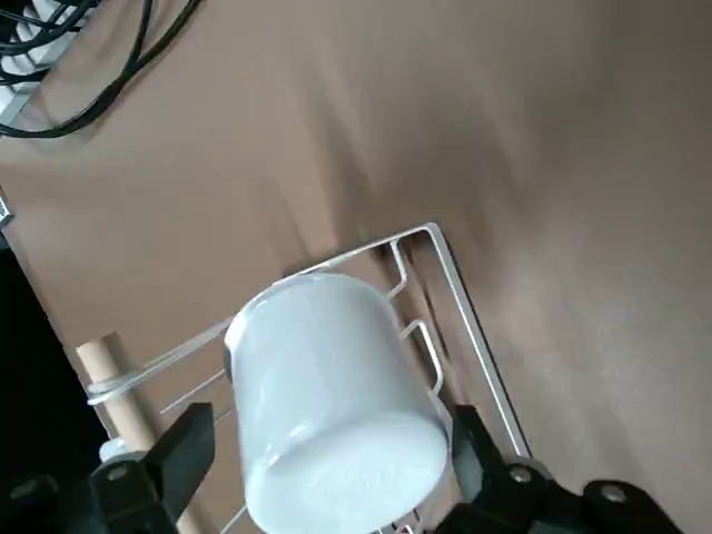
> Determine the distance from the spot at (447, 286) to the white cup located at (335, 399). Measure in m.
0.160 meters
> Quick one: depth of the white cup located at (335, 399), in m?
0.117 meters
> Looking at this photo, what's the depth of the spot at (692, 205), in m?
0.197 meters
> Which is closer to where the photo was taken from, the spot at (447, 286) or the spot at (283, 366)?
the spot at (283, 366)
